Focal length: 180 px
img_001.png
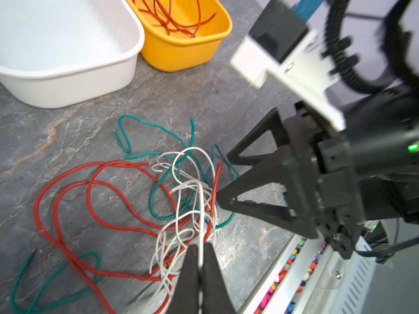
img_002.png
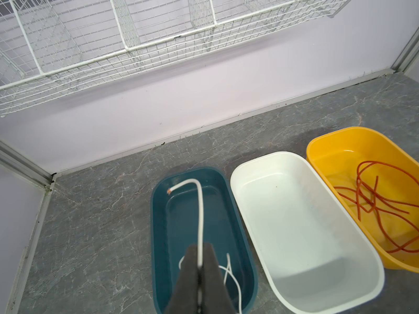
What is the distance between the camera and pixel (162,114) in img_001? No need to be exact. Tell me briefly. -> Depth: 0.25 m.
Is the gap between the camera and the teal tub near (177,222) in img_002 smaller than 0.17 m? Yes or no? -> No.
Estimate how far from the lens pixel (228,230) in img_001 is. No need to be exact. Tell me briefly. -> 0.23 m.
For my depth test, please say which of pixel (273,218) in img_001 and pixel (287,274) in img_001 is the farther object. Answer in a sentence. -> Pixel (287,274) in img_001 is deeper.
